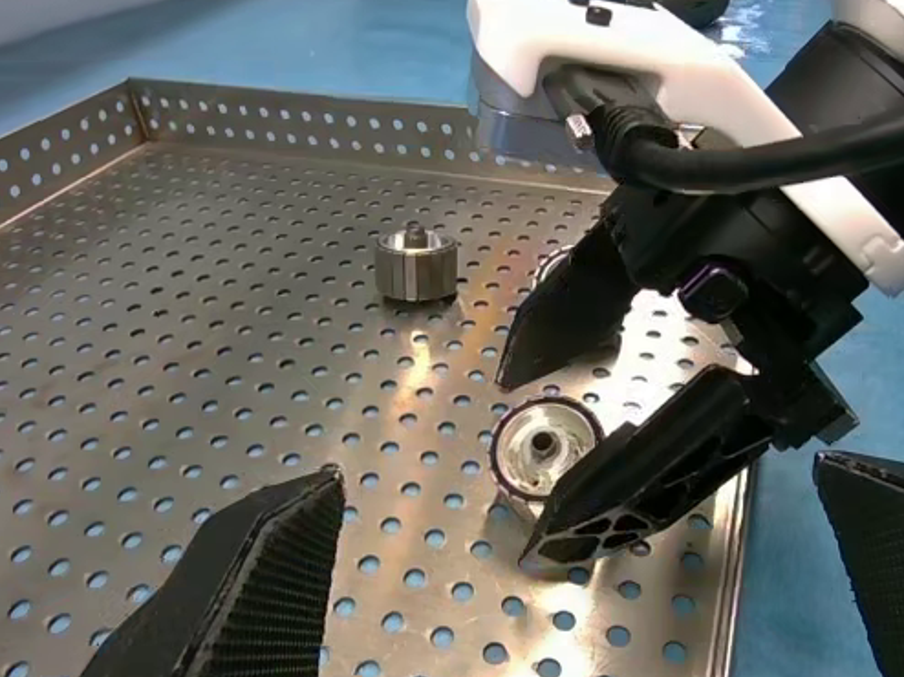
The metal roller near column 412, row 255 is roughly 33 mm across.
